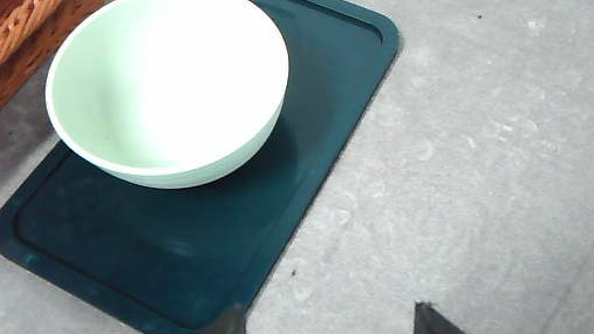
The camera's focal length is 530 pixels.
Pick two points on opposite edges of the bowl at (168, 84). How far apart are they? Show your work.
True span ≈ 12.9 cm
Opposite edges: (55, 55), (279, 111)
Apparent span = √((279 - 55)² + (111 - 55)²) = 231 px
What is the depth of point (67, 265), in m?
0.310
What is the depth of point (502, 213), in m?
0.327
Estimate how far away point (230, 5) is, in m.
0.322
